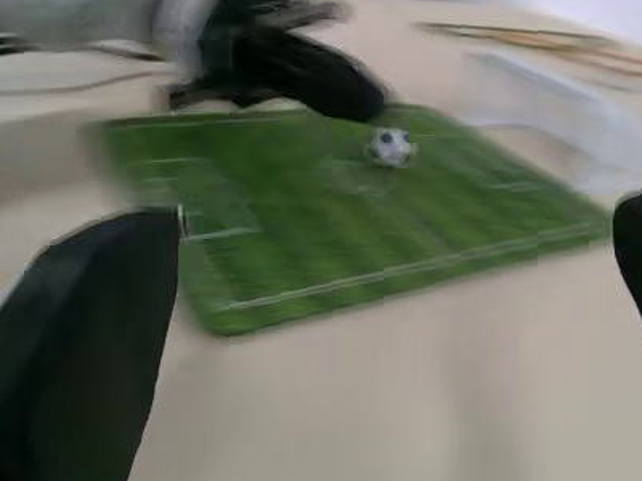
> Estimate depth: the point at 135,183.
Roughly 30.2 centimeters
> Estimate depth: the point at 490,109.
Roughly 47.7 centimeters
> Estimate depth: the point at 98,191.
Roughly 29.5 centimeters
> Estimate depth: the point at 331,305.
Roughly 23.8 centimeters
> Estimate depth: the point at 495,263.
Roughly 27.7 centimeters
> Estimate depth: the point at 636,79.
Roughly 65.8 centimeters
